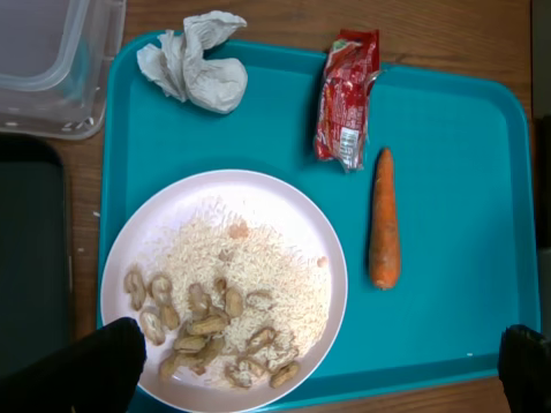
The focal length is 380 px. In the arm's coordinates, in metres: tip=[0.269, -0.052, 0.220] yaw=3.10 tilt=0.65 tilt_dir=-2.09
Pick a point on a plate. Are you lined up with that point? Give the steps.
Plate: at (219, 275)
Going straight down, the gripper lands at: (230, 277)
Error right in the image ≈ -0.009 m
Error up in the image ≈ 0.003 m
Image right, in the arm's axes = (cos(yaw), sin(yaw)) = (cos(3.10), sin(3.10)) = (-0.999, 0.042)
Image up, in the arm's axes = (-sin(yaw), cos(yaw)) = (-0.042, -0.999)
Move = error right × image right + error up × image up = -0.009 × (-0.999, 0.042) + 0.003 × (-0.042, -0.999) = (0.009, -0.003) m
Target = tip + move = (0.269, -0.052) + (0.009, -0.003) = (0.278, -0.055) m
Length of the move = √(0.009² + (-0.003)²) = 0.009 m
Lined up (within 0.02 m)? 0.009 < 0.02, so yes
